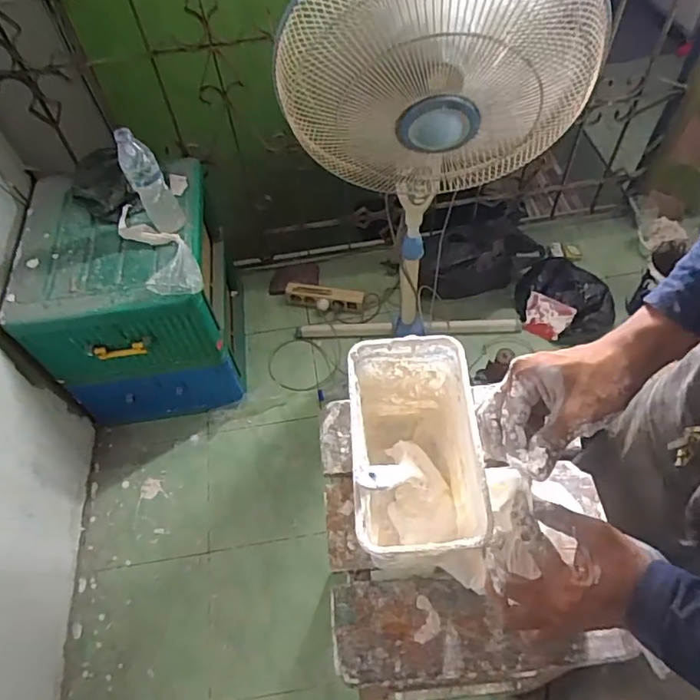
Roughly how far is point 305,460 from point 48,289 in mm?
688

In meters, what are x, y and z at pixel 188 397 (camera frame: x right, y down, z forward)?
(-0.398, 0.116, 1.339)

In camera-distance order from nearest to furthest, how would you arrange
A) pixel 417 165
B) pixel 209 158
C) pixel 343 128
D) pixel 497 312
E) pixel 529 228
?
pixel 343 128, pixel 417 165, pixel 209 158, pixel 497 312, pixel 529 228

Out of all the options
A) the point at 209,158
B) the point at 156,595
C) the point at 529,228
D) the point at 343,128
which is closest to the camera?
the point at 343,128

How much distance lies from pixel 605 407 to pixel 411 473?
0.201m

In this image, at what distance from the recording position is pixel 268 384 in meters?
1.440

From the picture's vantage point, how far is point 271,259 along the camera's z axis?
1.642 m

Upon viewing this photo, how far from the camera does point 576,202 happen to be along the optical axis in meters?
1.765

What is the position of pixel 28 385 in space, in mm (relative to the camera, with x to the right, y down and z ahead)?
(-674, 75, 1140)

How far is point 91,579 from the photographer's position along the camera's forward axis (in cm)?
121.4

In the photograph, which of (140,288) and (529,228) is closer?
(140,288)

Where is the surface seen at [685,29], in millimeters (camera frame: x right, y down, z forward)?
(804, -769, 1304)

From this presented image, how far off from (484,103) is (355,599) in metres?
0.622

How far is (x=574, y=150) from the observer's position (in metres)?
1.621

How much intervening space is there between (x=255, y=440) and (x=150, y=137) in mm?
762

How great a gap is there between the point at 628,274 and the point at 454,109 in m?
1.153

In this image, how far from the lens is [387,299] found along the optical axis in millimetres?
1567

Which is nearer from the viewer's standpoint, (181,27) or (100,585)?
(181,27)

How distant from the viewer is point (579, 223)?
5.824 feet

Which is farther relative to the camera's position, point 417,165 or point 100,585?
point 100,585

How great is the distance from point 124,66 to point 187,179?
0.808ft

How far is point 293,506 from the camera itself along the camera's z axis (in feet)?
4.235

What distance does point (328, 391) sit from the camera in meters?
1.418
